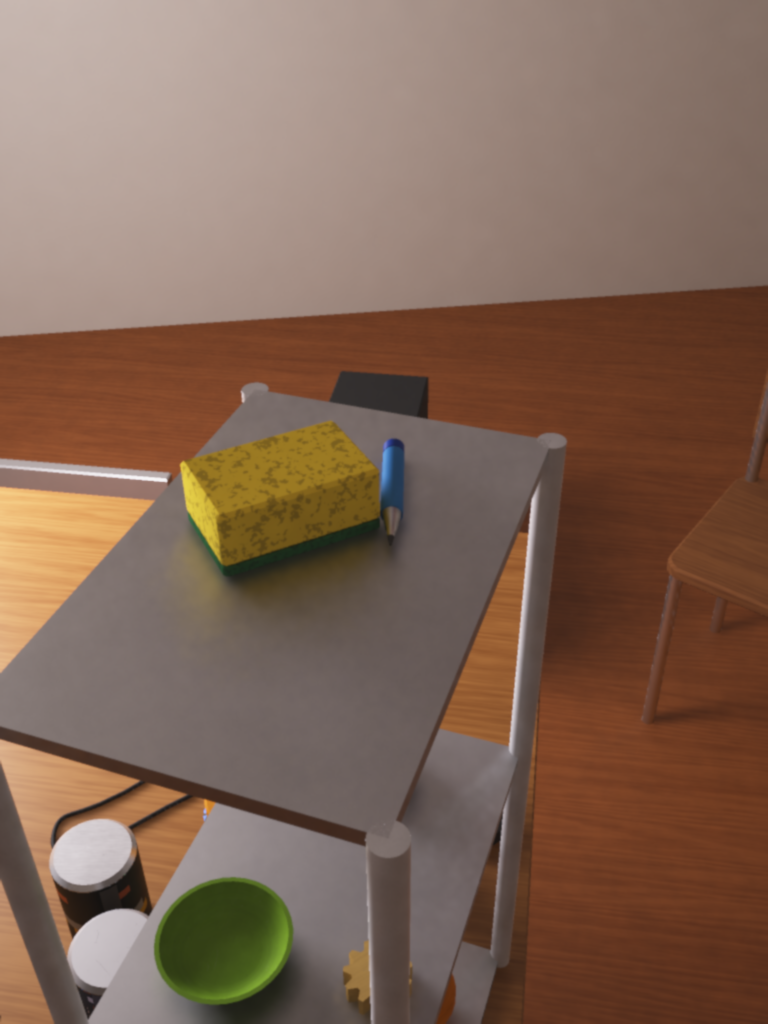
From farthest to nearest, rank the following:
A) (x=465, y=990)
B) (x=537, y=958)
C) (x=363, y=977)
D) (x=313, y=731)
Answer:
(x=537, y=958) > (x=465, y=990) > (x=363, y=977) > (x=313, y=731)

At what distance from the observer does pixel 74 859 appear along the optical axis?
90.0cm

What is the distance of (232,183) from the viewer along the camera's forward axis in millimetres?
3778

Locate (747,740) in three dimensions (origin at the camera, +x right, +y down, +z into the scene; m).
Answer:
(0.815, 0.512, 2.359)

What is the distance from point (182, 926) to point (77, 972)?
0.224 meters

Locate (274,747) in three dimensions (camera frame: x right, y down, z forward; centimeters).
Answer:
(-4.5, 9.6, 43.1)

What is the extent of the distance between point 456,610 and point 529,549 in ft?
0.574

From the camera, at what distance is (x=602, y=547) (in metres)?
2.926

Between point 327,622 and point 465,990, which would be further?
point 465,990

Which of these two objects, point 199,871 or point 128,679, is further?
point 199,871

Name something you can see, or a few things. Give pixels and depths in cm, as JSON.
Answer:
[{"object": "marker", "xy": [392, 486], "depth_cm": 55.9}, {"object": "sponge", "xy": [281, 496], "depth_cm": 50.9}]

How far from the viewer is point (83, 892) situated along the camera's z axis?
0.880 meters

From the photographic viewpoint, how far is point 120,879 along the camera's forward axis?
0.890m

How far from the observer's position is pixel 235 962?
639 mm

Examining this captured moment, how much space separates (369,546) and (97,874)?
511 mm

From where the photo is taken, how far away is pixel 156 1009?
2.033ft

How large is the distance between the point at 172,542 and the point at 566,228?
3.766 m

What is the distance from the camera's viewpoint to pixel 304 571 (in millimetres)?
522
